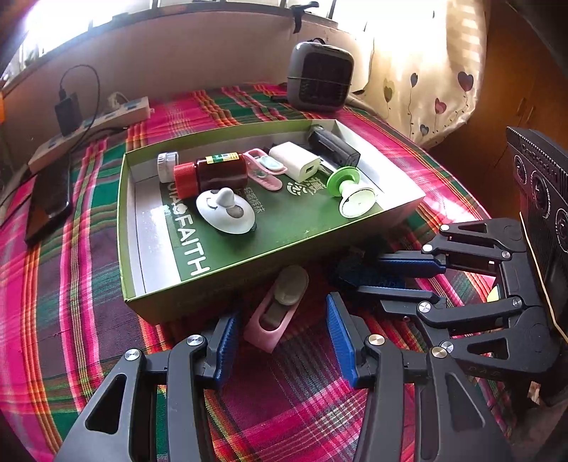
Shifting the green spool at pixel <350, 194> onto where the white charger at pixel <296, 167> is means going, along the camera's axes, 0.039 meters left, 0.029 meters up and 0.027 meters forward.
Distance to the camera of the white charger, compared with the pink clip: farther.
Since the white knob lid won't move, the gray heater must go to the left in the image to meet it.
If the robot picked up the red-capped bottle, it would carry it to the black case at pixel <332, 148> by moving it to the right in the frame.
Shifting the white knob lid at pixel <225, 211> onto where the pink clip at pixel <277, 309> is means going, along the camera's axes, 0.033 meters right, 0.054 meters down and 0.023 meters back.
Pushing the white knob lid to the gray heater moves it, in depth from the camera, farther
